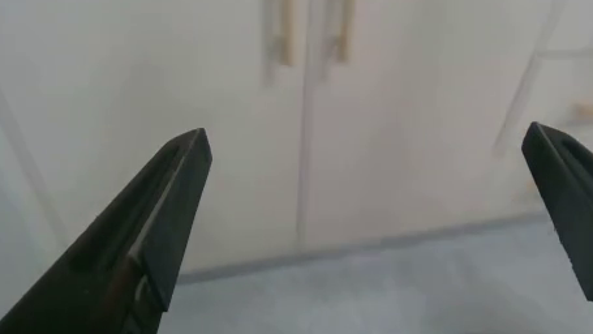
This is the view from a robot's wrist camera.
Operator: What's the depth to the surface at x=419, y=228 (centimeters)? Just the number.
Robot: 92.9
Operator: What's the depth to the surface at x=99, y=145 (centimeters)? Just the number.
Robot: 60.1
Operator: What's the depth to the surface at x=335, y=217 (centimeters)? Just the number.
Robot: 82.7
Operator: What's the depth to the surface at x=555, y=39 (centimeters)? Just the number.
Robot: 66.6
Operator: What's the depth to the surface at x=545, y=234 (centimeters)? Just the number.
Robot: 107.6
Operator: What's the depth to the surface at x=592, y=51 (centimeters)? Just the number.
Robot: 70.5
